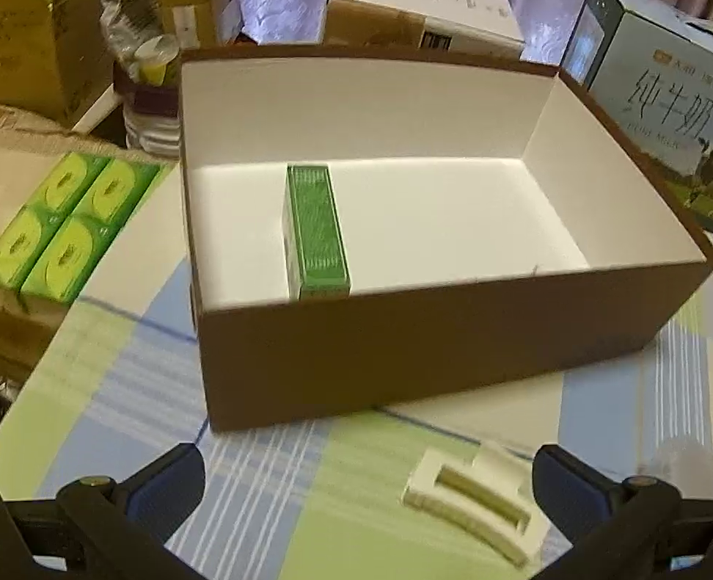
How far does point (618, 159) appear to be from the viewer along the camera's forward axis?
16.20 inches

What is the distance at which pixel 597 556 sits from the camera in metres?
0.068

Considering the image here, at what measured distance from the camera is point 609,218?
43.2 cm

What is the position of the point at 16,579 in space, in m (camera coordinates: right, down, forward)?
(-0.046, 0.038, 0.056)

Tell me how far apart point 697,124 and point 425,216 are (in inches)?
11.82

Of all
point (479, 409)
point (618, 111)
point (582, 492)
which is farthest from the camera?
point (618, 111)

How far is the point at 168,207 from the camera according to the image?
423 mm

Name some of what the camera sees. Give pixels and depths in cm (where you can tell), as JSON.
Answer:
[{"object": "white tray-like insert", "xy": [477, 502], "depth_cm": 29.6}, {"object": "long green carton", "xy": [317, 241], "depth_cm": 34.3}, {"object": "brown box", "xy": [444, 359], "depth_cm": 31.0}, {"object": "small clear wrapper", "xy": [689, 465]}]

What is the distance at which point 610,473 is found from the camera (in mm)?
334

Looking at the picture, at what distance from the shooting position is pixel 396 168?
0.496 meters

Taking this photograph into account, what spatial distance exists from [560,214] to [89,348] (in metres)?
0.419

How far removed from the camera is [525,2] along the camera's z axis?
1.283 metres

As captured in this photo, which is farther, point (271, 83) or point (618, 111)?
point (618, 111)

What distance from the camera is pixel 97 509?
8.1cm

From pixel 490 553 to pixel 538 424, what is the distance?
0.101m

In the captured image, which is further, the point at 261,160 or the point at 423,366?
the point at 261,160

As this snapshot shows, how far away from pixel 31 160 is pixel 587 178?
0.879 metres

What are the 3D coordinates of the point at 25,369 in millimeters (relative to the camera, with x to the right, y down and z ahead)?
(-392, 88, 558)
